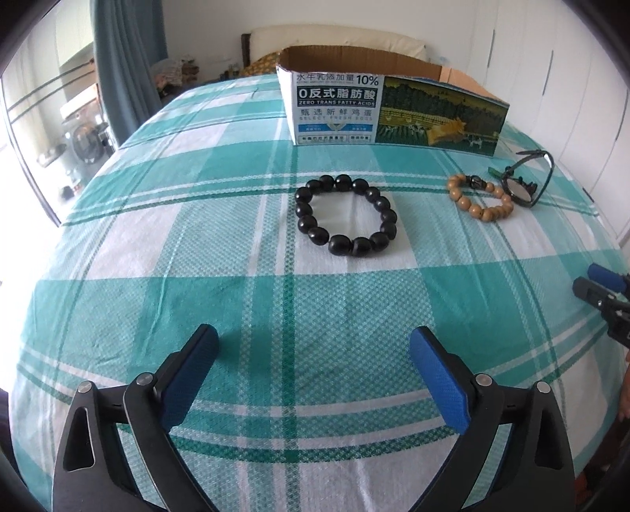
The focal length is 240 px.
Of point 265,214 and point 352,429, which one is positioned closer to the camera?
point 352,429

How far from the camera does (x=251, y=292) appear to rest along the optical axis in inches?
5.00

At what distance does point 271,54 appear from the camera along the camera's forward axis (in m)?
1.45

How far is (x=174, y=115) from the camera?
0.34m

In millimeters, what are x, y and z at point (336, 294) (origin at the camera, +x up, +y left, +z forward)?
(-18, -13, 127)

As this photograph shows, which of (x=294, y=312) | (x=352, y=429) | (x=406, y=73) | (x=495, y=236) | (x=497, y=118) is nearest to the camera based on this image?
(x=352, y=429)

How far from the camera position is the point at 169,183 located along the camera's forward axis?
0.20 metres

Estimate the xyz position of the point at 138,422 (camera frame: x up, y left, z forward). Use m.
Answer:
(-0.046, 0.049, 0.044)

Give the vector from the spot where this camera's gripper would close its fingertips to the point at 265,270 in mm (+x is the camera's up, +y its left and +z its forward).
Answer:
(29, 27, 6)

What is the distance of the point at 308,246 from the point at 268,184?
0.07 m

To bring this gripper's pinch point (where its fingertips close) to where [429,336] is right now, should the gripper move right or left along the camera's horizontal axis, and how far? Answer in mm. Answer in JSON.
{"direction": "right", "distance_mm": 52}

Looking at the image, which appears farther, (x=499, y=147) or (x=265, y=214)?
(x=499, y=147)

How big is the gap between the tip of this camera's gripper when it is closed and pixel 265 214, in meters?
0.08

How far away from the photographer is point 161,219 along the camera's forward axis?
0.539 ft

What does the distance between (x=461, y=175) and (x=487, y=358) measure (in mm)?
165

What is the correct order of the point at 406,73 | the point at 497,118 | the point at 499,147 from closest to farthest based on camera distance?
the point at 497,118
the point at 499,147
the point at 406,73

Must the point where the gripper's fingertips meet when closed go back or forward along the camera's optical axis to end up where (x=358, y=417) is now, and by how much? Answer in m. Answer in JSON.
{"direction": "back", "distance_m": 0.041}

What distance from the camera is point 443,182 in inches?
7.66

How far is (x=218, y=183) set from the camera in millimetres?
189

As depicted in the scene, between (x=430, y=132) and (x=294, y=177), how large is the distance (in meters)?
0.17

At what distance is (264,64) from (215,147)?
1917 millimetres

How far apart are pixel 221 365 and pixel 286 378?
32 millimetres

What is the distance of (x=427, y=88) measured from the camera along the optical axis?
0.575 feet

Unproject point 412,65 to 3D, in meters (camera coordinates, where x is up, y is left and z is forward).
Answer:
(0.335, -0.172, 0.290)

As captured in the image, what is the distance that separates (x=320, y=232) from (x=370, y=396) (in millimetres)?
93

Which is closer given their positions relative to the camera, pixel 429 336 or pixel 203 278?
pixel 429 336

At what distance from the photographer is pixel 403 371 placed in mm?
101
